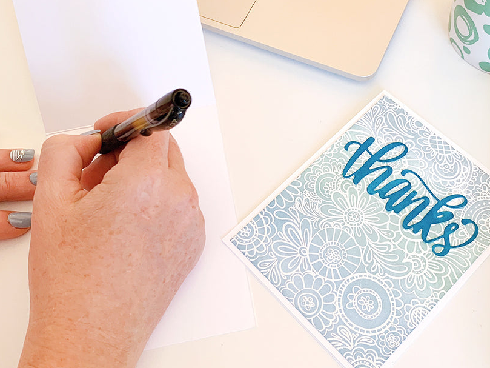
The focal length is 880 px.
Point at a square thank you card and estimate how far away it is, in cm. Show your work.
Location: (375, 233)
Endpoints: (292, 311), (464, 153)
Apparent span = √((464 - 292)² + (311 - 153)²) = 234 px
True span ≈ 14.6 cm
Depth = focal length · true span / apparent span = 880 · 14.6 / 234 = 54.9 cm
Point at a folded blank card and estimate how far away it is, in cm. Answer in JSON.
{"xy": [126, 53], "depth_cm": 60.0}
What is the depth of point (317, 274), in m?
0.54
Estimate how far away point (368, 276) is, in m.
0.54
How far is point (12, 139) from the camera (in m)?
0.60
